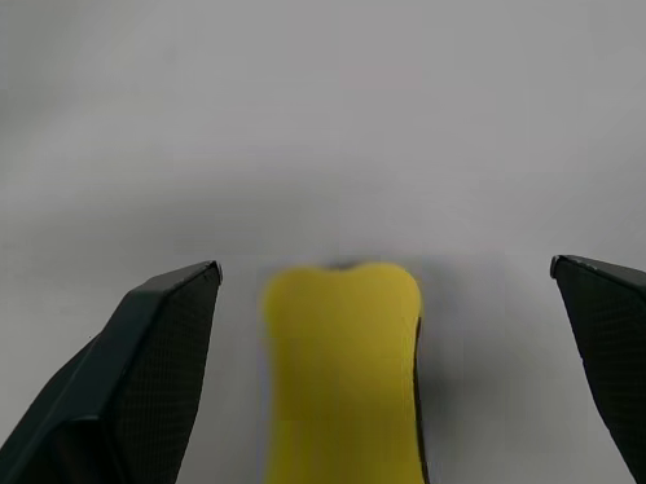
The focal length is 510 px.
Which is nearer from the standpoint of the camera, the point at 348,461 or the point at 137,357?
the point at 137,357

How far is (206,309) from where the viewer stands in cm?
9.5

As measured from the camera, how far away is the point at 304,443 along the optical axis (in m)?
0.109

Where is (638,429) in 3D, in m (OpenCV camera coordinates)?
(0.047, 0.028, 0.075)

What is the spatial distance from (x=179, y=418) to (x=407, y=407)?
0.052 meters

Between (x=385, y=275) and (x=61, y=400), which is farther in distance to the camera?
(x=385, y=275)

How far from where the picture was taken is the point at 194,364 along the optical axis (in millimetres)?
88

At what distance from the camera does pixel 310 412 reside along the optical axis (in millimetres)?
111

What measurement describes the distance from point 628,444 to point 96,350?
0.260ft

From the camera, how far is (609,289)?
0.267 feet

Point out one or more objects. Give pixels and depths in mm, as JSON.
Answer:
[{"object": "eraser", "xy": [341, 404], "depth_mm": 112}]

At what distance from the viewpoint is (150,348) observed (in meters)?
0.069

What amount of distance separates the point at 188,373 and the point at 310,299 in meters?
0.045

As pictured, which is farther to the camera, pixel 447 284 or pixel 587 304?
pixel 447 284

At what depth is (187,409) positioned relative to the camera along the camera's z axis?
83 mm

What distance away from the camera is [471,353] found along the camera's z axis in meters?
0.128

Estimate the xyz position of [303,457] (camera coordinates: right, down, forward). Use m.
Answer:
(-0.004, 0.045, 0.107)

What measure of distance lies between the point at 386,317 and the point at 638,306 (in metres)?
0.057
